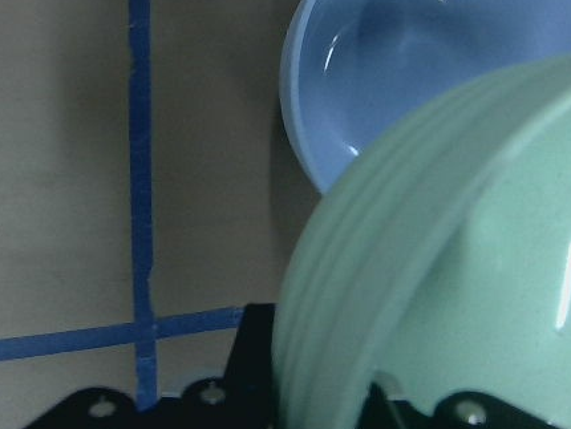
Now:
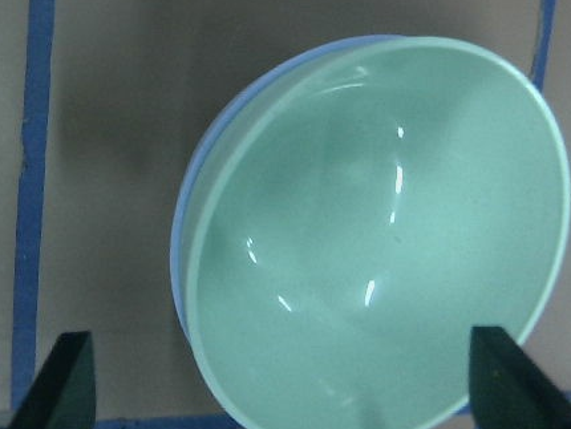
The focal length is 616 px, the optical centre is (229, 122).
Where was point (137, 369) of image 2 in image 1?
[245, 257]
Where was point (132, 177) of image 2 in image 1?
[226, 74]
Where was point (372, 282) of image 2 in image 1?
hidden
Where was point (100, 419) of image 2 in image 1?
[216, 307]
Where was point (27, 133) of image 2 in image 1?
[132, 38]
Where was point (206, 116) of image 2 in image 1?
[285, 15]
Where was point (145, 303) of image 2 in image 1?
[247, 192]
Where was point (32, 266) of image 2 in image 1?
[145, 161]
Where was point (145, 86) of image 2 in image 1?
out of view
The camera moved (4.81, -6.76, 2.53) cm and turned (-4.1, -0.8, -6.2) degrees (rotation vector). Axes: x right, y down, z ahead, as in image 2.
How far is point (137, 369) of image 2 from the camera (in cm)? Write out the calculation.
Match in image 1: (245, 257)
Lens distortion: small
Corrected for the turn = (245, 257) rotated by (4.1, 0.8, 6.2) degrees = (241, 213)
Parallax in y = 213 - 369 = -156 px
Pixels from centre = 213 - 122 = 91 px
Depth = (focal length * move down - pixels from centre * move ahead) / parallax = (616 * (-6.76) - 91 * 2.53) / (-156) = (-4164.16 - 230.23) / (-156) = -4394.39 / (-156) = 28.2 cm
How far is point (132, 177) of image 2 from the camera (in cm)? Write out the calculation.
Match in image 1: (226, 74)
Lens distortion: small
Corrected for the turn = (226, 74) rotated by (4.1, 0.8, 6.2) degrees = (242, 30)
Parallax in y = 30 - 177 = -147 px
Pixels from centre = 30 - 122 = -92 px
Depth = (focal length * move down - pixels from centre * move ahead) / parallax = (616 * (-6.76) - (-92) * 2.53) / (-147) = (-4164.16 - (-232.76)) / (-147) = -3931.4 / (-147) = 26.7 cm
